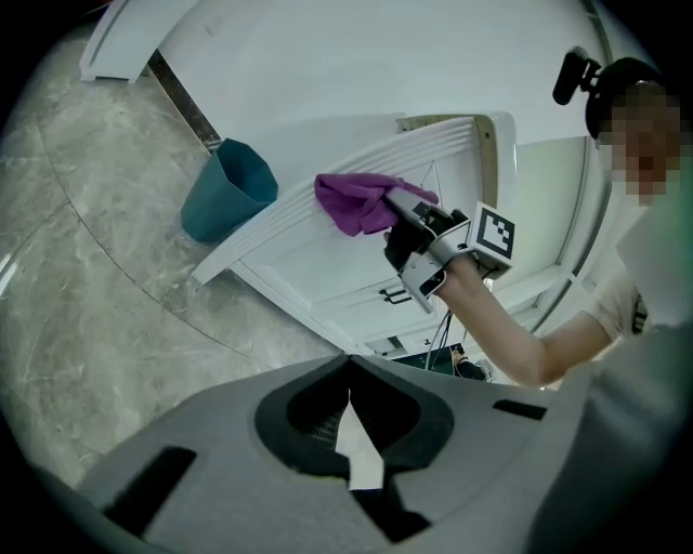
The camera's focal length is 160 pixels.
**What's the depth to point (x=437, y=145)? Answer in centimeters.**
about 19 cm

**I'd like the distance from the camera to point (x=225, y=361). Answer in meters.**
about 0.39 m

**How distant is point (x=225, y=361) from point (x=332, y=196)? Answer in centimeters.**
about 54 cm

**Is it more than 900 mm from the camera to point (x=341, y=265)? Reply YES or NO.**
NO

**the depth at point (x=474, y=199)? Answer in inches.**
about 10 in

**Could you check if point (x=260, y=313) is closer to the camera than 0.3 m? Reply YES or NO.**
NO

